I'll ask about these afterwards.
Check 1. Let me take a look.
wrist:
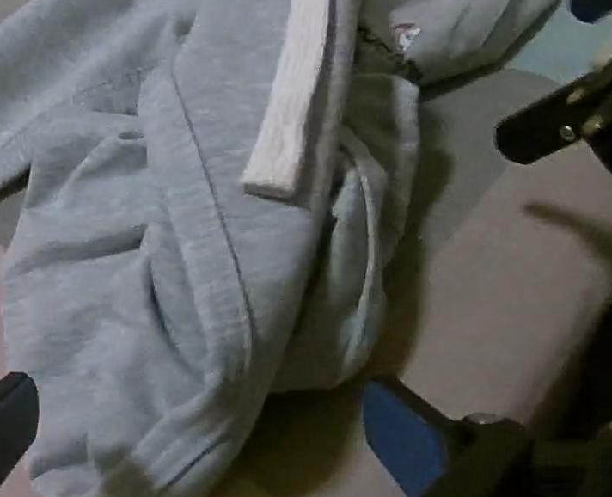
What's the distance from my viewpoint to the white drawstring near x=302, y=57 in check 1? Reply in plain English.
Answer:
It's roughly 0.194 m from the lens.
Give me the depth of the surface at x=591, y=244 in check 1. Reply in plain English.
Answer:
It's about 0.239 m away.
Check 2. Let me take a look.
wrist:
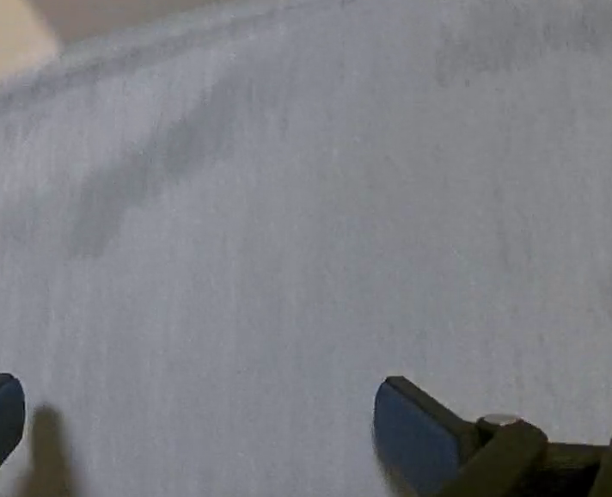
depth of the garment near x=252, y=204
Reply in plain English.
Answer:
Estimated at 0.190 m.
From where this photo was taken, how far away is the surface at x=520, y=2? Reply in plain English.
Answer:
About 0.268 m from the camera.
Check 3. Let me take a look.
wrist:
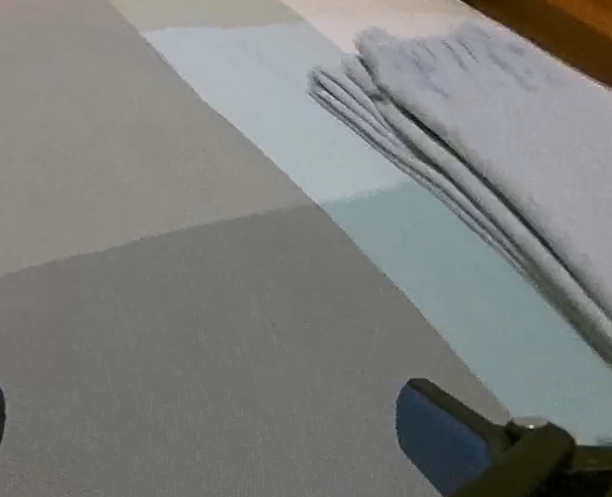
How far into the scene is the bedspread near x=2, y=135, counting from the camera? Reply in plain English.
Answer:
I'd estimate 0.331 m.
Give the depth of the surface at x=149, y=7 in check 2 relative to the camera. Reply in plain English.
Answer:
0.232 m or so.
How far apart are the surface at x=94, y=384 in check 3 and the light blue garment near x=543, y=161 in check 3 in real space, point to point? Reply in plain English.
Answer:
About 0.300 m.
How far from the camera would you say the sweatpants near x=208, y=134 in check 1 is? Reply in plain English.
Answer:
That's 0.193 m.
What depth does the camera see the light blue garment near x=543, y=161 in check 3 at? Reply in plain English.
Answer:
Looks like 0.387 m.
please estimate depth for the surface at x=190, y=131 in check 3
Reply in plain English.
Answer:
Depth: 0.375 m.
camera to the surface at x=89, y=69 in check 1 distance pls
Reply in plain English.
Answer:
0.328 m.
